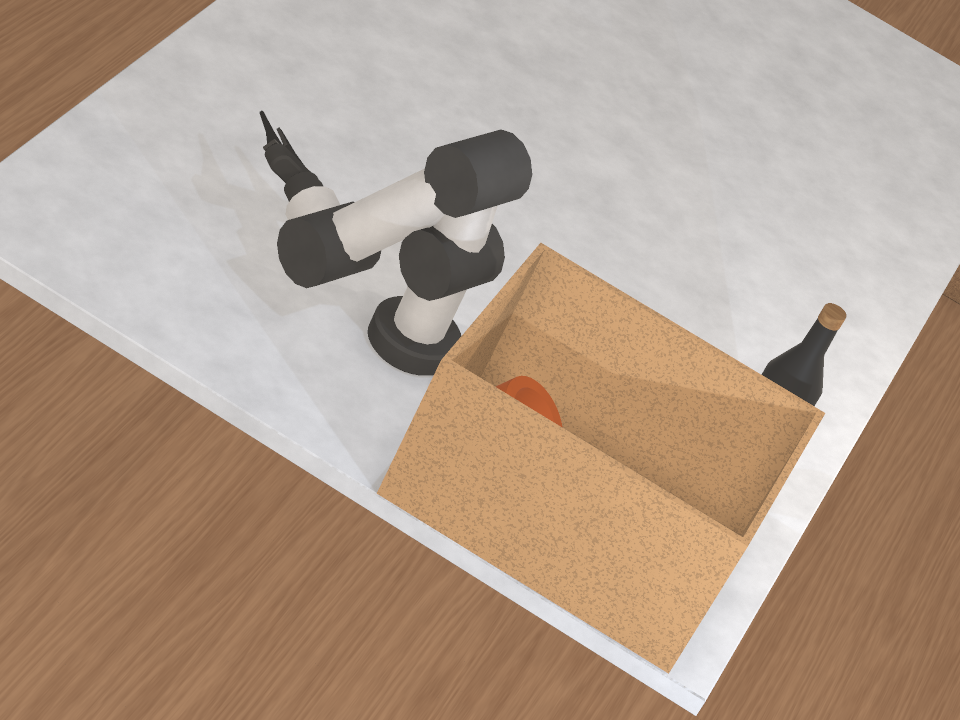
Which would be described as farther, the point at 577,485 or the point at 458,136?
the point at 458,136

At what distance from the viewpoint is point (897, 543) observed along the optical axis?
4.854 m

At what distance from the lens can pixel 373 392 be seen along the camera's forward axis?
3.194m

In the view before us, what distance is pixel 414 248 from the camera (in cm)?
316.7

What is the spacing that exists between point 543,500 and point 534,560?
3.43 inches

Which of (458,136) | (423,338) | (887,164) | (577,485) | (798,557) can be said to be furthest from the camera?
(798,557)

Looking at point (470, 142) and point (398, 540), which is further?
point (398, 540)

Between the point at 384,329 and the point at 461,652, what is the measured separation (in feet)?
3.674

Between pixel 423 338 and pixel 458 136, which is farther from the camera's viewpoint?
pixel 458 136

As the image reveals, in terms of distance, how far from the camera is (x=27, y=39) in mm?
5018

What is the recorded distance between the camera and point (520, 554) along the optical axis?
9.905 ft

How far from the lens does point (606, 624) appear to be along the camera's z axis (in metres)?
3.019

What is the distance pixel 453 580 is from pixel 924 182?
1020 mm

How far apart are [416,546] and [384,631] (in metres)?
0.219

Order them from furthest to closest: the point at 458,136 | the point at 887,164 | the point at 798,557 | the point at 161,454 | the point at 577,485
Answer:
the point at 798,557 > the point at 161,454 > the point at 887,164 > the point at 458,136 > the point at 577,485

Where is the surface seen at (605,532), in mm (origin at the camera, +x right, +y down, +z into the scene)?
(142, 195, 2954)

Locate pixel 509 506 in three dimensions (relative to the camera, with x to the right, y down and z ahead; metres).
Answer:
(0.034, 0.168, 2.991)

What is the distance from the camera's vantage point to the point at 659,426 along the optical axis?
3215mm

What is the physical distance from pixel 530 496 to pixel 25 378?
158.3 centimetres

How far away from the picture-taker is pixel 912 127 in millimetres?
4155

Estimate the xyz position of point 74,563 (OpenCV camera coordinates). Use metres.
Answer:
(-0.631, 0.317, 4.060)

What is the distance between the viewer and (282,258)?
3219 mm

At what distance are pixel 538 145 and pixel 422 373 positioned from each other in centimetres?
60.1
